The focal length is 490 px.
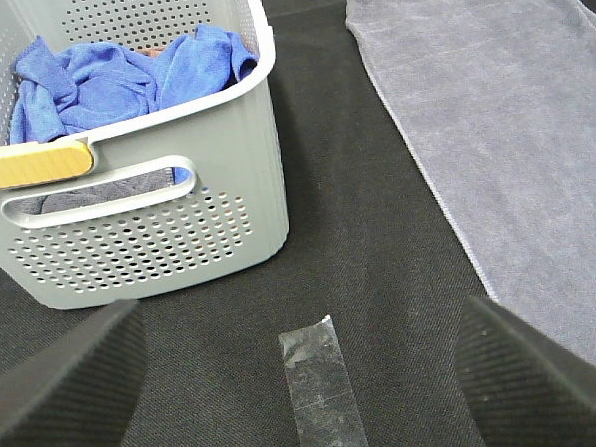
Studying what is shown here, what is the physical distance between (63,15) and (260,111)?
39.0 cm

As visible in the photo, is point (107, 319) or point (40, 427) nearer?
point (40, 427)

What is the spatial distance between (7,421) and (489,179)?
1.521 ft

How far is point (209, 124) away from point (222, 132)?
0.012 m

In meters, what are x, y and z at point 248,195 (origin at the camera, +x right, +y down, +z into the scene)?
(-0.036, -0.021, 0.361)

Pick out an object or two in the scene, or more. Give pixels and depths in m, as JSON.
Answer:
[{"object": "bright blue cloth", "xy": [113, 76], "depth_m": 0.513}]

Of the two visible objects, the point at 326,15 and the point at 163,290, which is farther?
the point at 326,15

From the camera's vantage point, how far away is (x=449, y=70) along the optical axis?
1.914 feet

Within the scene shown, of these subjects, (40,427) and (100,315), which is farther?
(100,315)

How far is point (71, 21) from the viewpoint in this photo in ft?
1.885

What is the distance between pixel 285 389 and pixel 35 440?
307 millimetres

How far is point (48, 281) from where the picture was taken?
0.384m

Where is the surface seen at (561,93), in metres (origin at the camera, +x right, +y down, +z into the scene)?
(0.287, -0.142, 0.536)

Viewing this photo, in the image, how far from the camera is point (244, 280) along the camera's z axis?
42.9 cm

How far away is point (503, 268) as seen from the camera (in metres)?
0.408

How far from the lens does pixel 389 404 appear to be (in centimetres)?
35.3

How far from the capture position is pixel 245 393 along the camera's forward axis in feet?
1.210

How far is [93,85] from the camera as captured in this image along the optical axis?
1.662 ft
